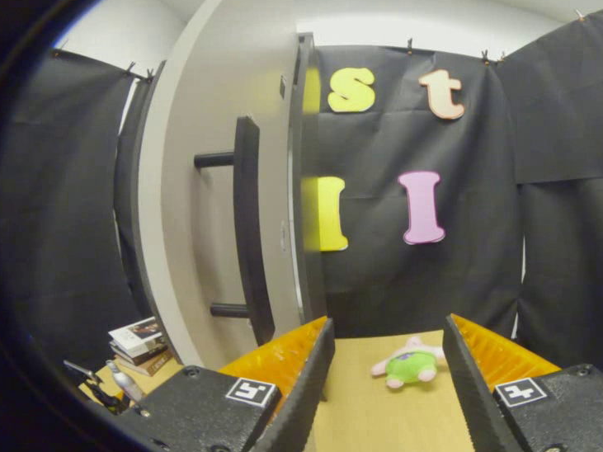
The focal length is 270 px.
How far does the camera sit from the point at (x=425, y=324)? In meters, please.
0.894
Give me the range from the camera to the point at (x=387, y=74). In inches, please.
35.8
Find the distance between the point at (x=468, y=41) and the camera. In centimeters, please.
78.5
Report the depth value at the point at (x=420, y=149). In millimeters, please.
876
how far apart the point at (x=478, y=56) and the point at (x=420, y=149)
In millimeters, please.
681
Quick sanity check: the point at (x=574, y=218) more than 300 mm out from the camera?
yes
